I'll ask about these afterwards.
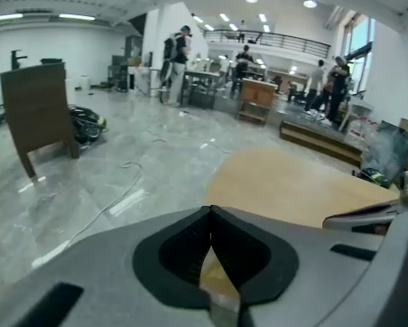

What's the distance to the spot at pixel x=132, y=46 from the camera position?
Approx. 3.41 m

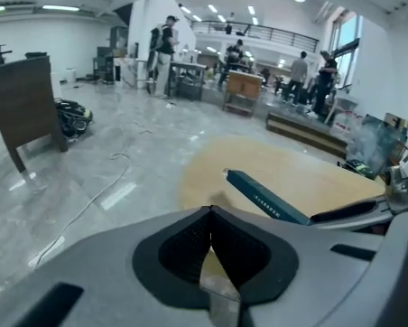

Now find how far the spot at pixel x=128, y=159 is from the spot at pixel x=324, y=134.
Approx. 2.84 m

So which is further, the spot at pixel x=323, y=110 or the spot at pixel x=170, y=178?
The spot at pixel x=323, y=110

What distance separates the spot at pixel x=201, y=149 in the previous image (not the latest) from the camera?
Approx. 1.35 m

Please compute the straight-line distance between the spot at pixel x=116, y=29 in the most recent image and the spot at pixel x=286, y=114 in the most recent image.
Approx. 5.74 m

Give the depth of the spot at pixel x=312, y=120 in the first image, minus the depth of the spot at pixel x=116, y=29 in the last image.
-0.48 m

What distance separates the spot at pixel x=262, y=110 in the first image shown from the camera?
Approx. 2.39 m

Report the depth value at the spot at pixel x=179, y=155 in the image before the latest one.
Approx. 1.21 m

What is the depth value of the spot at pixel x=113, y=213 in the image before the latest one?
Approx. 0.66 m

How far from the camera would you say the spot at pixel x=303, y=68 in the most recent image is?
Approx. 2.54 m

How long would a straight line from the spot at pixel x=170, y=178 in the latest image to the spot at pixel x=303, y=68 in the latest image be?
Approx. 4.11 m

